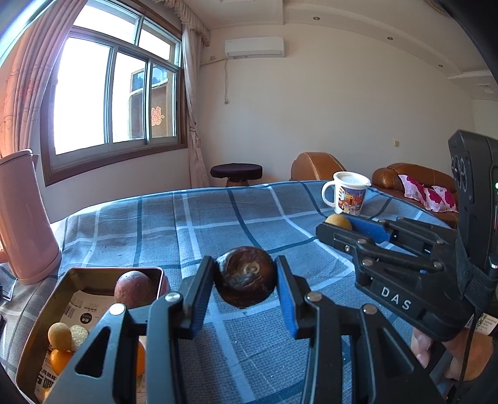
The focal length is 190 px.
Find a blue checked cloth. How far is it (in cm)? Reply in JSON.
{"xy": [244, 356], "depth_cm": 13.8}
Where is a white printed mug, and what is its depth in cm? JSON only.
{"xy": [351, 185], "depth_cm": 38.5}
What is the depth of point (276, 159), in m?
2.418
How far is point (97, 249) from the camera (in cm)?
28.0
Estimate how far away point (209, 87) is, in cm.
217.4
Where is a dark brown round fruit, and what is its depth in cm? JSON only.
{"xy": [246, 278], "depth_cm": 10.4}
